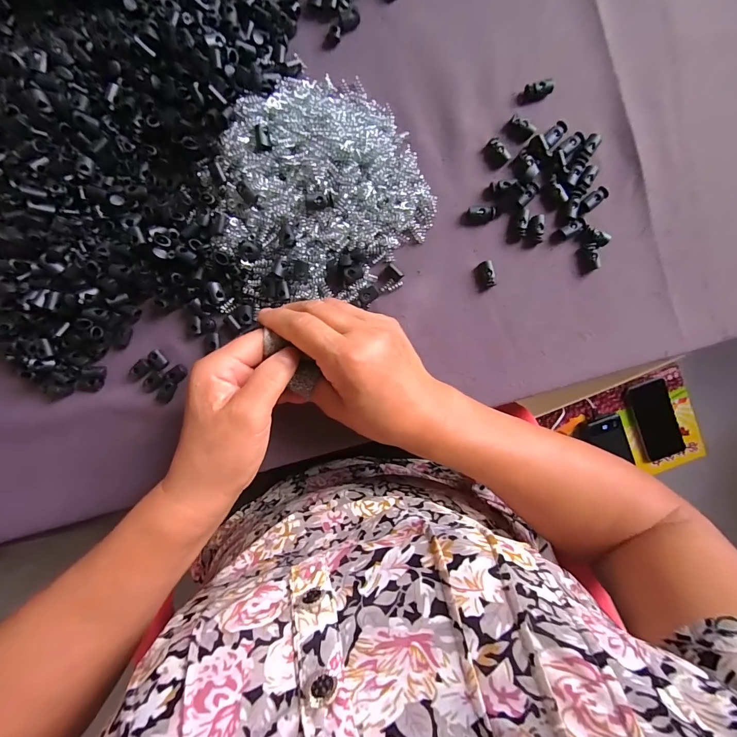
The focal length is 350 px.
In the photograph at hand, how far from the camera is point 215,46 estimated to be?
0.249m

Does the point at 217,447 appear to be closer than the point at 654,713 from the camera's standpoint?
No

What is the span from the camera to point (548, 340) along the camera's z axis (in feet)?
0.941

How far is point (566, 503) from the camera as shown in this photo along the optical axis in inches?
9.73

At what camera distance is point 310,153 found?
0.244 metres

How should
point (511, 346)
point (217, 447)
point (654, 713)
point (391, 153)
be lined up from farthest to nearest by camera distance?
1. point (511, 346)
2. point (391, 153)
3. point (217, 447)
4. point (654, 713)

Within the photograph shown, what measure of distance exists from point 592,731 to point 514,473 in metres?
0.136

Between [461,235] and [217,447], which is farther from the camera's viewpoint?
[461,235]

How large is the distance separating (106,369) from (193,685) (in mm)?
231

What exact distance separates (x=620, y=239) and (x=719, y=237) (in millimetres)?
85

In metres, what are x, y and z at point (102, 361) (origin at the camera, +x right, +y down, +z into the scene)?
(-0.216, -0.006, 0.281)

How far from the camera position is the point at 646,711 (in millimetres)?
130

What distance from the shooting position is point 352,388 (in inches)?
8.18

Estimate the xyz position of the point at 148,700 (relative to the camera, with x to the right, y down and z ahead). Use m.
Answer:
(-0.100, 0.151, 0.157)

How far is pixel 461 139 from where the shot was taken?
0.905 feet

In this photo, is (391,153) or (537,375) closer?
(391,153)

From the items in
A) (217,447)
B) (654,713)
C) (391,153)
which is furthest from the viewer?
(391,153)

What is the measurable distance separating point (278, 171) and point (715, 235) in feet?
1.161

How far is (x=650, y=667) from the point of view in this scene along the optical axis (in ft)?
0.481

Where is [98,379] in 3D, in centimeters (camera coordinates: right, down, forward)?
(-21.7, 0.9, 27.8)

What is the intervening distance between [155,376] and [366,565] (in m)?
0.215

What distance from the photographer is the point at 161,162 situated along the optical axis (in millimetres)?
267

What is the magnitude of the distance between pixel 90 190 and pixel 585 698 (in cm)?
40.4
